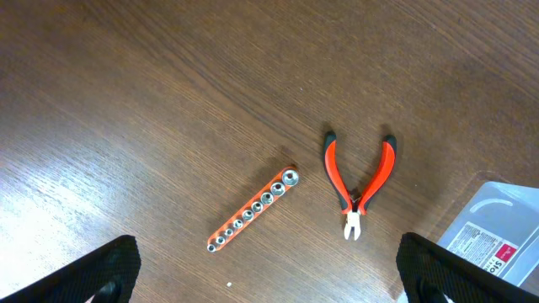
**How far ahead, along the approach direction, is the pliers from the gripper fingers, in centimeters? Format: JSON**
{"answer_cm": 15.1}

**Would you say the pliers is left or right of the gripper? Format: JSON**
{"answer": "right"}

